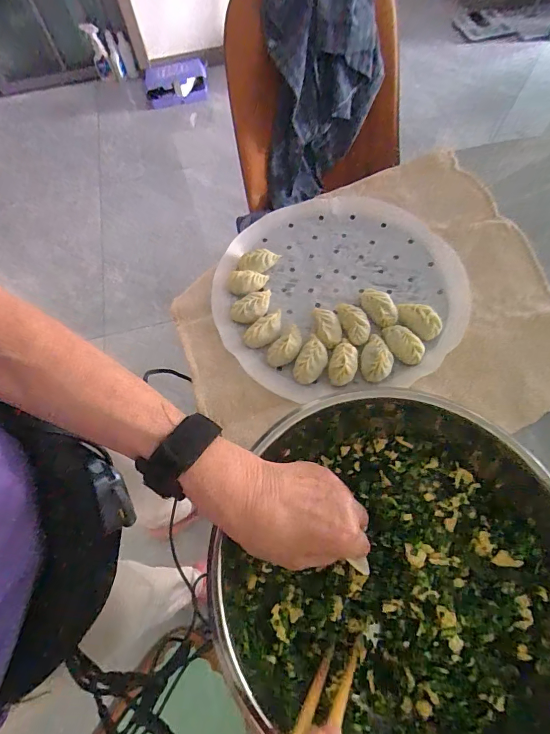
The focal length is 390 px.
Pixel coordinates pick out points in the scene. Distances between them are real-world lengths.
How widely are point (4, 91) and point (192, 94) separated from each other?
3.078ft

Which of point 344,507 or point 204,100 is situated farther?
point 204,100

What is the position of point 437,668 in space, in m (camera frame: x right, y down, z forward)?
(0.116, 0.214, 0.278)

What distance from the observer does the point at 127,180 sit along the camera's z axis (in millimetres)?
1721

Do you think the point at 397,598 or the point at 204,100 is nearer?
the point at 397,598

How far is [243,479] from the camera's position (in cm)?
24.9

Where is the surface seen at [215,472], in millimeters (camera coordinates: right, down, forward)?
(-37, 66, 243)

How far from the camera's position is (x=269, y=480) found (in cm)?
25.9

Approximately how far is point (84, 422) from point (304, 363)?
0.224m

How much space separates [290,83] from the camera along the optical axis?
29.86 inches

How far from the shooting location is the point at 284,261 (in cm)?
48.8

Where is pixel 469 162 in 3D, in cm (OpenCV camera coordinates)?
(26.7, -28.1, 53.6)

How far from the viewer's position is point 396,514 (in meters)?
0.333

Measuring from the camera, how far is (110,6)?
1886 mm

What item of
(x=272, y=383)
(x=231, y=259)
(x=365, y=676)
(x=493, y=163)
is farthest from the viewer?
(x=493, y=163)

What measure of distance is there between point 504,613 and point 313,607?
5.48 inches

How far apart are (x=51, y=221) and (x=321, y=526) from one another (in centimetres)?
186.4

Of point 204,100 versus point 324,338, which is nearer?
point 324,338

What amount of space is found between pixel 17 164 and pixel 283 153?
56.93 inches

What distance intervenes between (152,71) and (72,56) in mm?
506

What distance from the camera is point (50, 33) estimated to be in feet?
6.568

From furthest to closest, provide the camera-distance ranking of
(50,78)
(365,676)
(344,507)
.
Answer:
(50,78), (365,676), (344,507)

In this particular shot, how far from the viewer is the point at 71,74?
6.843 ft
